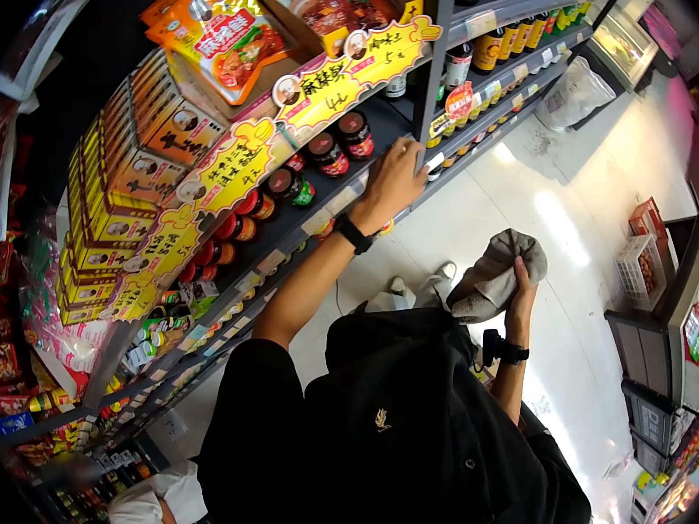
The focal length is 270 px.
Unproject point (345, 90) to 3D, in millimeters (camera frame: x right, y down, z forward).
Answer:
(-7, -205, 273)

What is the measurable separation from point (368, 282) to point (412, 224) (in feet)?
1.294

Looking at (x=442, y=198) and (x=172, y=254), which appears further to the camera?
(x=442, y=198)

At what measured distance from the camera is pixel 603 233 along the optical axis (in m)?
1.166

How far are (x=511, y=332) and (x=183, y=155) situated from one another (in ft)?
1.816

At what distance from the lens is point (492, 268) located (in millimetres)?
457

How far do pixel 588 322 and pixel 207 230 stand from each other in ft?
6.835

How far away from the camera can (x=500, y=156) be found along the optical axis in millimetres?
1385

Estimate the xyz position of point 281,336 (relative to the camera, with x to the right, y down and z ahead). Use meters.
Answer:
(-0.099, 0.106, 0.367)

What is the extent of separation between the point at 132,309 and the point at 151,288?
0.211ft

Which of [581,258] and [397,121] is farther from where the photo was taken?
[581,258]

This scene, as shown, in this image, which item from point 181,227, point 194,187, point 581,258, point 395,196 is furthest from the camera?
point 581,258

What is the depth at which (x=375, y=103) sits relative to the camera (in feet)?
1.959

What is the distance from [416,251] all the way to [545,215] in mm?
879

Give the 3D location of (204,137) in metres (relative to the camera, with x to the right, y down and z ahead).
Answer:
(-0.145, -0.123, 0.218)

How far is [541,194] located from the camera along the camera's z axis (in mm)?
1323

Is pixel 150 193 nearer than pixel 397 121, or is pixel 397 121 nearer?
pixel 150 193

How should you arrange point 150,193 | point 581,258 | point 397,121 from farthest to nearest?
point 581,258 > point 397,121 > point 150,193

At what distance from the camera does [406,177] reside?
38.0cm

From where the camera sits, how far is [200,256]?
51.6cm

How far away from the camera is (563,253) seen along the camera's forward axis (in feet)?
4.237

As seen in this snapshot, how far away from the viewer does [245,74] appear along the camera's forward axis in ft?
0.832

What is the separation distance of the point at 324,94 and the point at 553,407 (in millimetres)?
2223
